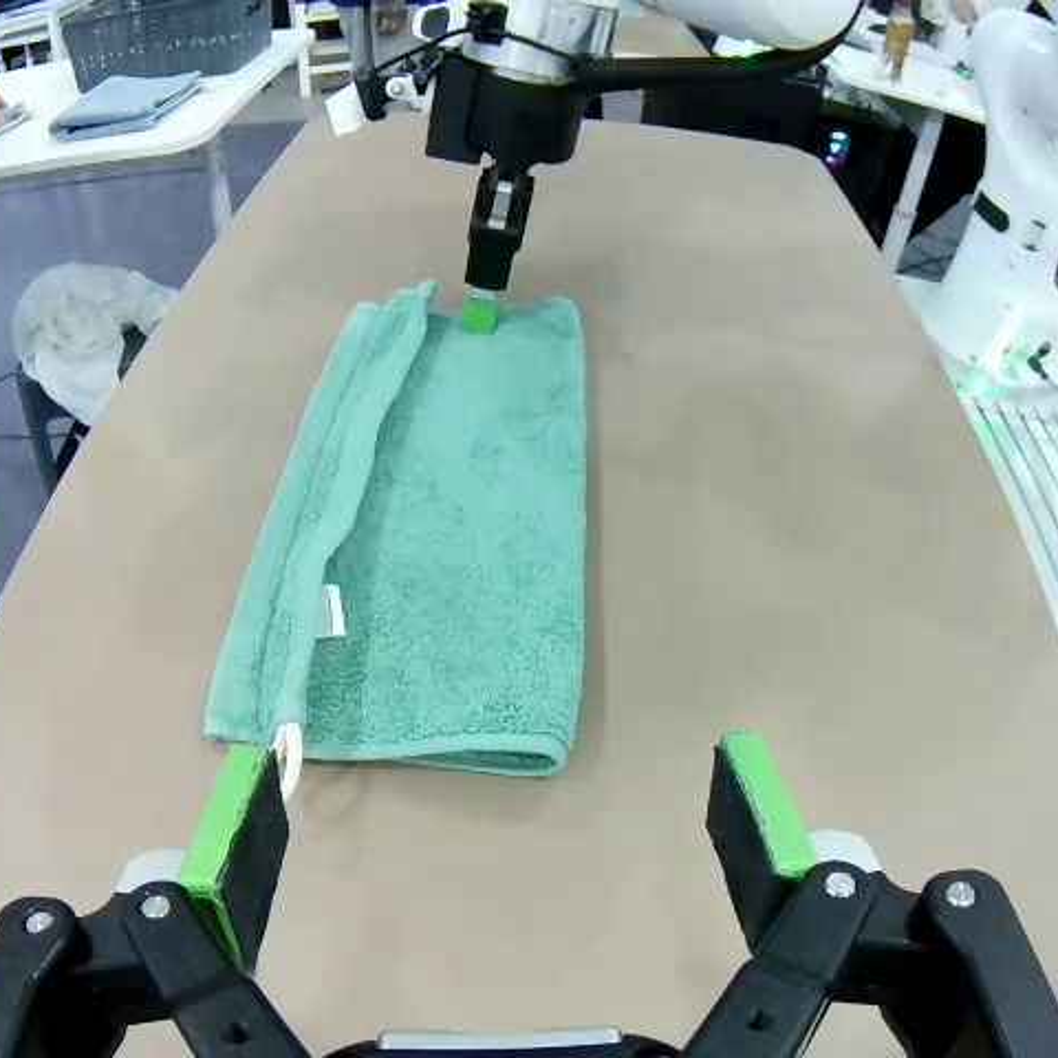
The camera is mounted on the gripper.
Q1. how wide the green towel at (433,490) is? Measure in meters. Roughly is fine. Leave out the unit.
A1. 0.17

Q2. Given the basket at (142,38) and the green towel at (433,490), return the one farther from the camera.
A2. basket

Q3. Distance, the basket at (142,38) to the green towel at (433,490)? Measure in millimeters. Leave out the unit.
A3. 1043

